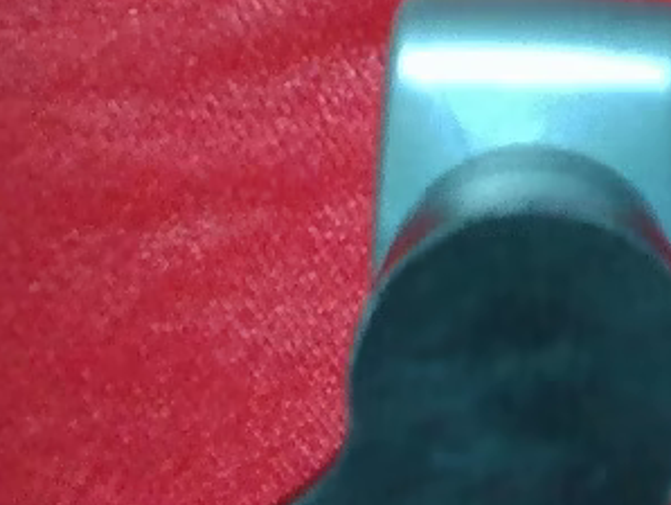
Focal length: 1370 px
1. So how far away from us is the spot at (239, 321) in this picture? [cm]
~25.9 cm
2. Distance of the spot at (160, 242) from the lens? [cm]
~25.8 cm
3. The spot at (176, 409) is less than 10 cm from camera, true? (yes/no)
No
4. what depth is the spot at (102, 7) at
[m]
~0.250 m
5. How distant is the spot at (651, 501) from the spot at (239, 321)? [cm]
~15.2 cm
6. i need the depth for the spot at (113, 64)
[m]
~0.252 m
